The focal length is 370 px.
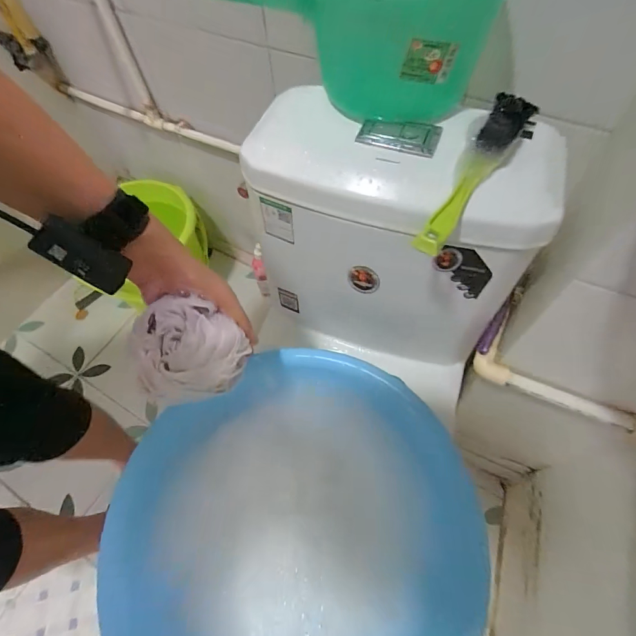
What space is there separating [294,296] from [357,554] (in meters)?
0.376

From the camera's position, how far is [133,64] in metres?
0.786

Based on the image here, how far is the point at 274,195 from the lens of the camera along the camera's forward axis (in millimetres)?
427

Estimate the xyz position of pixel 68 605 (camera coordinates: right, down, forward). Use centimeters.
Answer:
(-56.4, 64.8, 82.8)

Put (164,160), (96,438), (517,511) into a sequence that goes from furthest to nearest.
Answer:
(164,160) > (517,511) > (96,438)

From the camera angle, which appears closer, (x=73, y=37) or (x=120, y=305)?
(x=73, y=37)

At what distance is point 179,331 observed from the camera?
337mm

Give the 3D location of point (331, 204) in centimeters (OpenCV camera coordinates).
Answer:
(1.5, -12.4, 40.2)

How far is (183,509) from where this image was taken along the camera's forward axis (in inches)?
16.93

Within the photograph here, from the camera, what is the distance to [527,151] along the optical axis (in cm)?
38.1

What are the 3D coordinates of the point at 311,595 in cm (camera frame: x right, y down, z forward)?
(-0.7, 30.3, 40.1)

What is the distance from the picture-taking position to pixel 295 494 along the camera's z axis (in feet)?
1.465

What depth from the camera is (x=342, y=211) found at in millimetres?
403

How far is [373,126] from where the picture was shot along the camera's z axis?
1.295 ft

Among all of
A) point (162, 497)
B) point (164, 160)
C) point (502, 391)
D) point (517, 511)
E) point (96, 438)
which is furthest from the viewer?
point (164, 160)

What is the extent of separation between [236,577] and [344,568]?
121 mm

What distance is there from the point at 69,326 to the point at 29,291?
0.539 feet

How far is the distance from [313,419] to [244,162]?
31.8cm

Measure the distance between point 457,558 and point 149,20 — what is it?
3.231 feet

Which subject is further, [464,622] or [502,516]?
[502,516]

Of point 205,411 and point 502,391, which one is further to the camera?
point 502,391

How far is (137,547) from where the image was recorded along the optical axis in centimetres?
40.3

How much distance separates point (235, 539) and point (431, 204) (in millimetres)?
428
